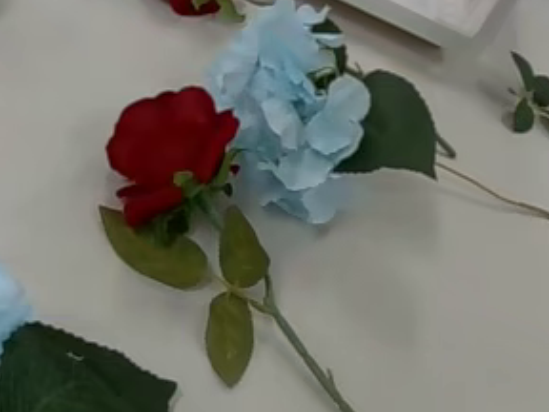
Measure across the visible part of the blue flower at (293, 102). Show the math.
Actual size ≈ 14.3 cm
Edge pixels: (259, 16), (337, 210)
Size in the image = √((337 - 259)² + (210 - 16)²) = 209 px
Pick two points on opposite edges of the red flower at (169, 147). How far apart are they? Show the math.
Actual size ≈ 7.8 cm
Edge pixels: (118, 173), (234, 115)
Size in the image = √((234 - 118)² + (173 - 115)²) = 130 px
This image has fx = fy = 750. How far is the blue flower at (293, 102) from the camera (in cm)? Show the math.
Depth = focal length × actual size / size in the image = 750 × 14.3 / 209 = 51.3 cm
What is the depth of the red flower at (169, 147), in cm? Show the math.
Depth = focal length × actual size / size in the image = 750 × 7.8 / 130 = 45.0 cm
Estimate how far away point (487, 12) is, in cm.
71.0
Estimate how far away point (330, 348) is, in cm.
46.7
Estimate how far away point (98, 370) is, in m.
0.339
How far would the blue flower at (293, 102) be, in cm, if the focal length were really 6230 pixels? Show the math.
Depth = focal length × actual size / size in the image = 6230 × 14.3 / 209 = 426.3 cm
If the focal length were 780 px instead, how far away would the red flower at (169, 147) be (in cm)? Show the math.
Depth = focal length × actual size / size in the image = 780 × 7.8 / 130 = 46.8 cm
